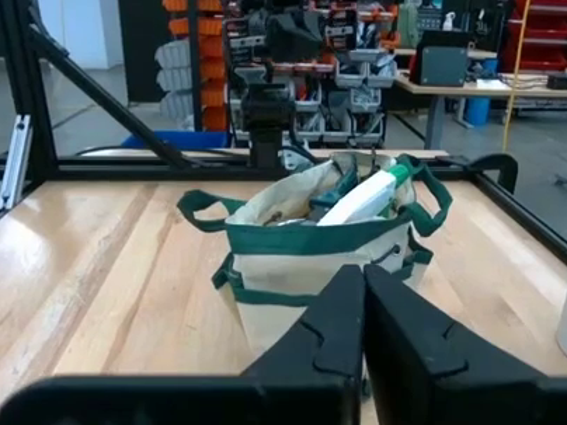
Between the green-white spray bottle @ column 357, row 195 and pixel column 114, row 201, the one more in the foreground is the green-white spray bottle @ column 357, row 195.
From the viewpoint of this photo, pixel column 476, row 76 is 2.3 metres away.
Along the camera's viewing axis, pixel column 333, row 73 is 2.2 metres out.
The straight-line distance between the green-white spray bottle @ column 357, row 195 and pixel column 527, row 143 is 4.2 metres.
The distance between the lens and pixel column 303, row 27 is 0.6 metres.
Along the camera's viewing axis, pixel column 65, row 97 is 4.0 metres out.
